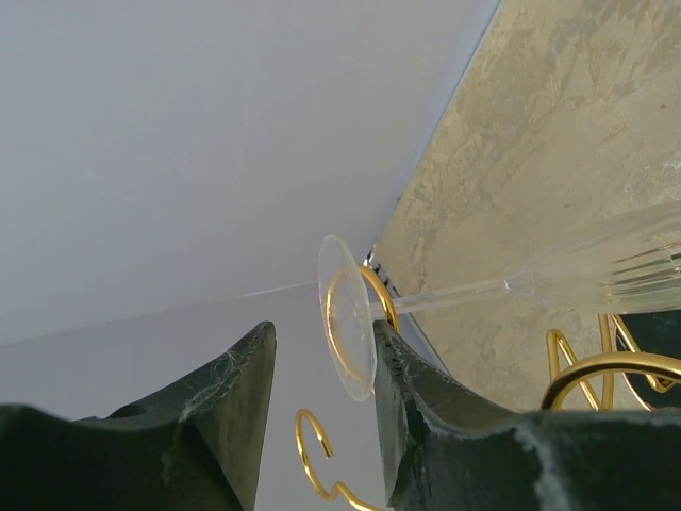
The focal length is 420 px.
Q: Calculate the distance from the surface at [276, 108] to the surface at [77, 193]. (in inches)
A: 8.1
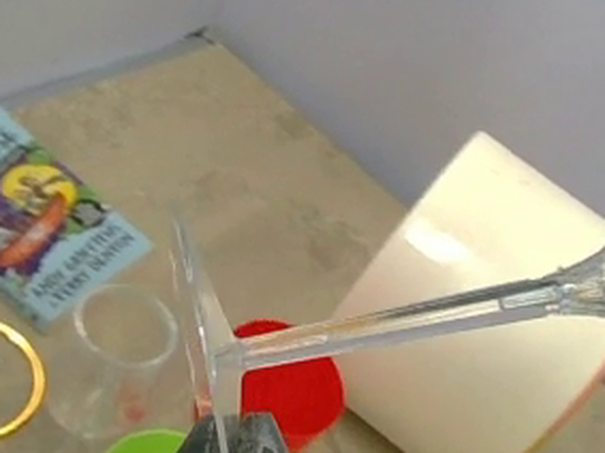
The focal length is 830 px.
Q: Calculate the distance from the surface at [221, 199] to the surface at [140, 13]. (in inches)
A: 9.6
